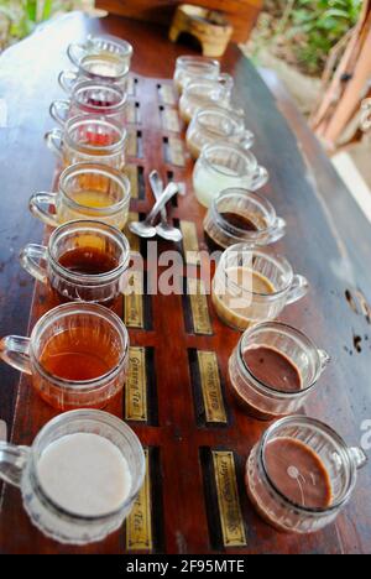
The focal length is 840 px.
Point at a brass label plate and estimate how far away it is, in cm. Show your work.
Location: (141, 517)
Edge pixels: (137, 549), (147, 449)
Apparent size = √((147 − 137)² + (549 − 449)²) = 100 px
Physical size ≈ 6.2 cm
Distance = focal length × physical size / apparent size = 840 × 6.2 / 100 = 52.1 cm
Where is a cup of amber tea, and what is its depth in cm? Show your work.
Location: (81, 262)
Edge pixels: (20, 259), (127, 264)
Apparent size = √((127 − 20)² + (264 − 259)²) = 107 px
Physical size ≈ 7.9 cm
Distance = focal length × physical size / apparent size = 840 × 7.9 / 107 = 62.0 cm
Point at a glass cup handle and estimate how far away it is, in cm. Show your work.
Location: (34, 261)
Edge pixels: (29, 244), (42, 282)
Apparent size = √((42 − 29)² + (282 − 244)²) = 40 px
Physical size ≈ 2.9 cm
Distance = focal length × physical size / apparent size = 840 × 2.9 / 40 = 60.9 cm
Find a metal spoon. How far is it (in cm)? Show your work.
Location: (163, 224)
Edge pixels: (152, 171), (171, 240)
Apparent size = √((171 − 152)² + (240 − 171)²) = 72 px
Physical size ≈ 6.1 cm
Distance = focal length × physical size / apparent size = 840 × 6.1 / 72 = 71.2 cm
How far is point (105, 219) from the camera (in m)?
0.648
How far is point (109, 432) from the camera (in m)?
0.525
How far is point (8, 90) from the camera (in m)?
0.828
